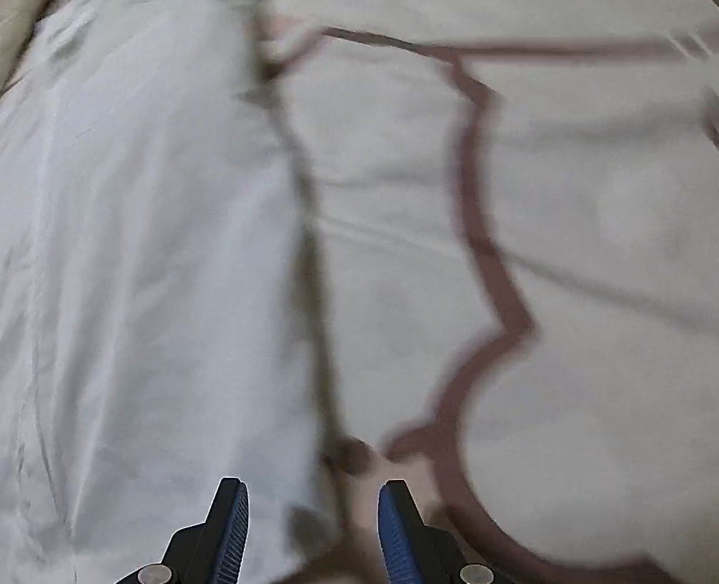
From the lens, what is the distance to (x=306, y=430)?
0.467ft

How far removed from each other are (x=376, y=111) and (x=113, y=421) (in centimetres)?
18.3

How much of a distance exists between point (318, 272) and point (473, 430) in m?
0.078

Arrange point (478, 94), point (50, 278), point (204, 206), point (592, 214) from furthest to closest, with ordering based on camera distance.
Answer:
point (50, 278)
point (204, 206)
point (478, 94)
point (592, 214)

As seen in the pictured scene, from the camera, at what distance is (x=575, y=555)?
0.101 meters

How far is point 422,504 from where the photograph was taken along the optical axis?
0.408 feet

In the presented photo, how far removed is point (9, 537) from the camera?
0.684 ft

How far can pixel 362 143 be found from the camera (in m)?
0.172

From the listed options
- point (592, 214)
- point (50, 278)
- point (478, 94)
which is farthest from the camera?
point (50, 278)

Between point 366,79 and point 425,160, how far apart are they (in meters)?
0.056

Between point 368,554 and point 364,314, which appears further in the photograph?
point 364,314

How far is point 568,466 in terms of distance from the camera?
0.365ft

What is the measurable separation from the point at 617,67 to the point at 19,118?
0.594m

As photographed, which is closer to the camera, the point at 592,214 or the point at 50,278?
the point at 592,214

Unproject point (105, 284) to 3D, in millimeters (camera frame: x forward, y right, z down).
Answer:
(216, -139, -9)

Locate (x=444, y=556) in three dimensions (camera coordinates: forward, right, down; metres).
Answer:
(0.078, 0.019, 0.053)

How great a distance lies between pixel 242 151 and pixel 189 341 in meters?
0.092

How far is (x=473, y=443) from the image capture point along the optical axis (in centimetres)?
12.5

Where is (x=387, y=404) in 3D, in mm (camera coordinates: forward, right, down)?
(138, 9, 36)

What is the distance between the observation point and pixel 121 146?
252 millimetres

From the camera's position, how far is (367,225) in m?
0.160

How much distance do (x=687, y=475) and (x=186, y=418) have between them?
185 mm

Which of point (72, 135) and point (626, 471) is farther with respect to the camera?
point (72, 135)
